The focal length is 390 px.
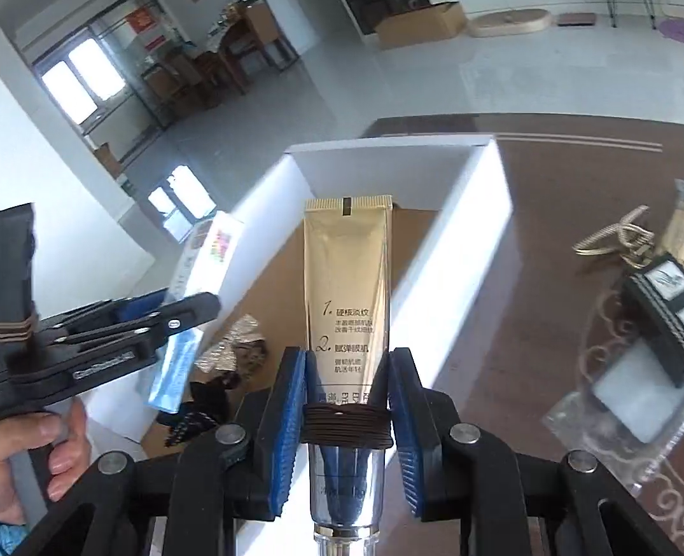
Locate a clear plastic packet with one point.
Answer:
[636,406]

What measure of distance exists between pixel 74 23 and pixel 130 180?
254.8 centimetres

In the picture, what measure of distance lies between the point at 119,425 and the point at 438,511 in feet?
1.585

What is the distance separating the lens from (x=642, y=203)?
33.3 cm

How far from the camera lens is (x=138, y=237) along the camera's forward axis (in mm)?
2511

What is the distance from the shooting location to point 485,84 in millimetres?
1762

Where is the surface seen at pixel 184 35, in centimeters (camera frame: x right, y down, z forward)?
(-223.6, -338.4, 441.5)

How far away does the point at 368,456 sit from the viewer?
107mm

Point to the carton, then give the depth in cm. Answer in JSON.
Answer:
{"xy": [203, 260], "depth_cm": 25.8}

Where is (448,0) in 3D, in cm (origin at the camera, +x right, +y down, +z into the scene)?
(81.3, -208.4, 234.2)

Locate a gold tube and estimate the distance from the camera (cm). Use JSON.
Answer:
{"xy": [348, 267], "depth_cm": 12.4}

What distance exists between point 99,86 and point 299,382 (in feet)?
18.499

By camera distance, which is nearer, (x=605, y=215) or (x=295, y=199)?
(x=605, y=215)

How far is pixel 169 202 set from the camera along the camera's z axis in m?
2.679

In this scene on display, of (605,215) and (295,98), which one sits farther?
(295,98)

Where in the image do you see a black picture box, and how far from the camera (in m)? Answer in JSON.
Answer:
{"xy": [677, 319], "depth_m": 0.210}

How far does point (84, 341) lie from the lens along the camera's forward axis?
0.189 meters

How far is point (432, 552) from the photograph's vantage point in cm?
23.8

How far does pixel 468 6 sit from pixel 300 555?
124.80 inches

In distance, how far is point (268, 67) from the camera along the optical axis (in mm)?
4060

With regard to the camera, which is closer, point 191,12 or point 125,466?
point 125,466

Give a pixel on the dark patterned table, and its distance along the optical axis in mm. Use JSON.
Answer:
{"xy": [527, 331], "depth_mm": 321}
